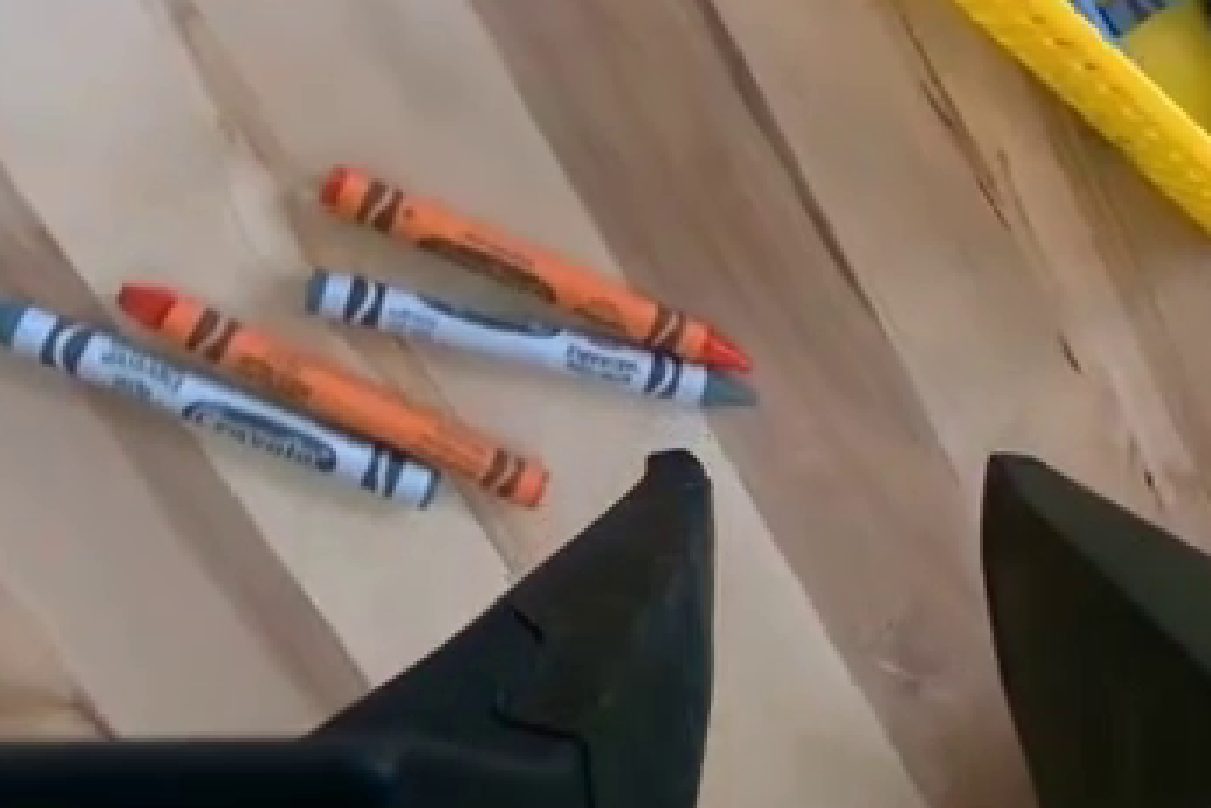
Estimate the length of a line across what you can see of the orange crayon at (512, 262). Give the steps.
Actual size ≈ 9.1 cm
Edge pixels: (327, 183), (749, 364)
Size in the image = √((749 − 327)² + (364 − 183)²) = 459 px
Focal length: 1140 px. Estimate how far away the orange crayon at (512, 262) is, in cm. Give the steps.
Depth = focal length × actual size ÷ size in the image = 1140 × 9.1 ÷ 459 = 22.6 cm
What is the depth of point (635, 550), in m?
0.08
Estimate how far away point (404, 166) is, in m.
0.22
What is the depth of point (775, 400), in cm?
25.0
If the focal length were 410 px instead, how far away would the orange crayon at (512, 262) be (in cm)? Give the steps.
Depth = focal length × actual size ÷ size in the image = 410 × 9.1 ÷ 459 = 8.1 cm
